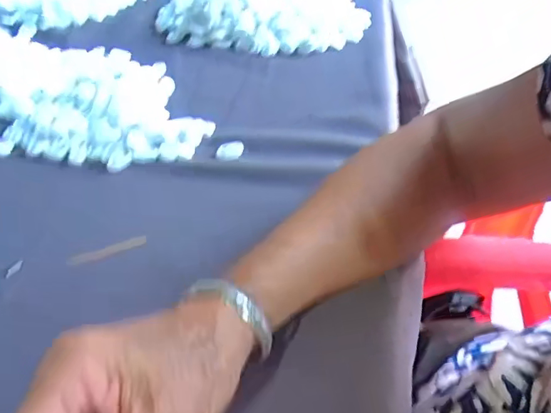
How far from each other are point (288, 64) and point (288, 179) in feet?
0.653

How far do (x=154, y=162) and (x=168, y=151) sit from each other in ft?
0.055

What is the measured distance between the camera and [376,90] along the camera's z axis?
52.3 centimetres

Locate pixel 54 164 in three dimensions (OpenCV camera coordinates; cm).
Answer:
(-19.8, -3.7, 43.0)

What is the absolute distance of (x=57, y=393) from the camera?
184 mm

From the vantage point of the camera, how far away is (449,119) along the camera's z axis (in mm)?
335

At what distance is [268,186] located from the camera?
1.327 feet

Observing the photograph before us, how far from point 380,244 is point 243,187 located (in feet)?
0.444

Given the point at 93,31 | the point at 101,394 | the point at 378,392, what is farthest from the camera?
the point at 93,31

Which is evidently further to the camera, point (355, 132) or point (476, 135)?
point (355, 132)

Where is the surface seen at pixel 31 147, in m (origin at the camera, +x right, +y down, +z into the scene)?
(-0.224, -0.054, 0.441)

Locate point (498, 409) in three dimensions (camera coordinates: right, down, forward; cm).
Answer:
(11.6, 10.5, 26.0)

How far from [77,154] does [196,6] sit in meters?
0.286

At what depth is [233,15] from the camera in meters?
0.585

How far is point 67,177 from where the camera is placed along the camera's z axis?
1.369 feet

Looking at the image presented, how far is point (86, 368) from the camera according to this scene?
19.1cm

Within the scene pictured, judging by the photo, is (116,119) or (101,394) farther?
(116,119)

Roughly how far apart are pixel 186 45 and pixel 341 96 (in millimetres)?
209

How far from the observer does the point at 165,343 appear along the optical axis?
0.208m

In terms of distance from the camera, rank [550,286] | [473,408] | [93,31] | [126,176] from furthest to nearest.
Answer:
1. [93,31]
2. [126,176]
3. [550,286]
4. [473,408]

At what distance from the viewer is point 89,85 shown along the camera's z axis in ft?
1.575

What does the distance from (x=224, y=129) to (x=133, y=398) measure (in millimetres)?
307

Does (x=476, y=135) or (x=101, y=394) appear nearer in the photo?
(x=101, y=394)
